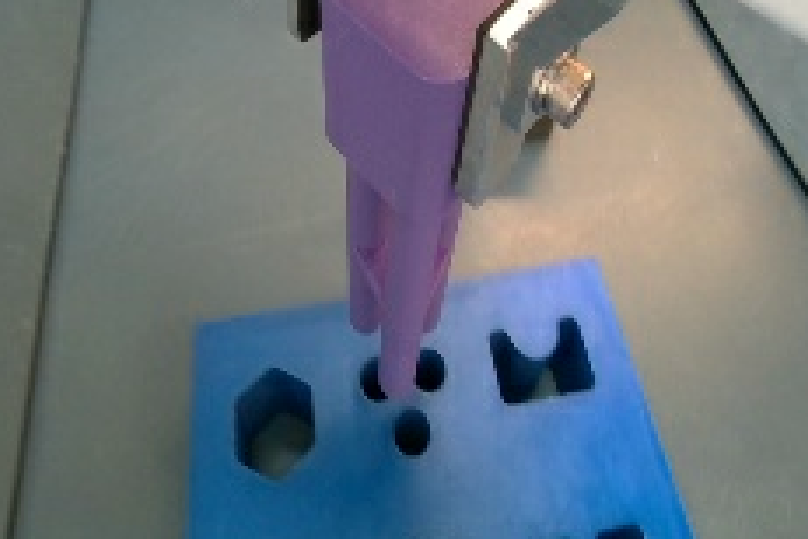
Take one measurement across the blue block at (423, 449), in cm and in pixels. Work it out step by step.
True size ≈ 22.7 cm
Opposite edges: (194, 449), (659, 449)
Size in pixels = 659 − 194 = 465 px
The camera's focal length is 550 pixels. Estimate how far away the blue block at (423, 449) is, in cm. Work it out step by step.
Depth = focal length × true size ÷ size in pixels = 550 × 22.7 ÷ 465 = 26.8 cm
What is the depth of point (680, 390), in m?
0.330
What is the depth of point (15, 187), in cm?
36.2
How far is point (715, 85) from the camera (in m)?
0.447
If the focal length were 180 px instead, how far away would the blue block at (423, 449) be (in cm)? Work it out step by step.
Depth = focal length × true size ÷ size in pixels = 180 × 22.7 ÷ 465 = 8.8 cm
